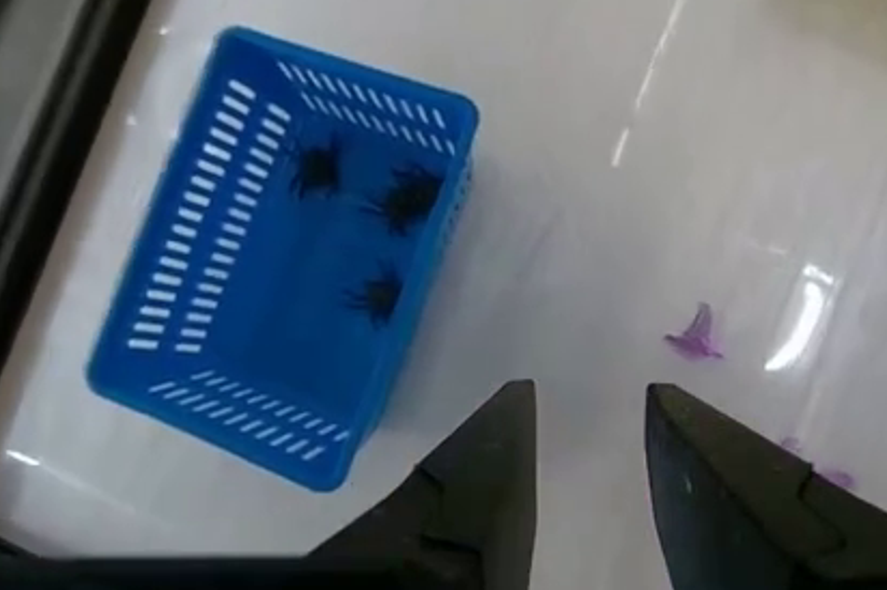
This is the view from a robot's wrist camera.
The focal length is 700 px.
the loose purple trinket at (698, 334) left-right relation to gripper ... right
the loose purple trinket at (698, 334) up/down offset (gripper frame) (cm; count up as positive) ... -6.0
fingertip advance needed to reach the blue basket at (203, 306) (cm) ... 18.9
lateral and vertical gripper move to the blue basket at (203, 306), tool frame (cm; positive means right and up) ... -15.5, -5.6
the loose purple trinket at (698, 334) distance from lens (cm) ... 28.9
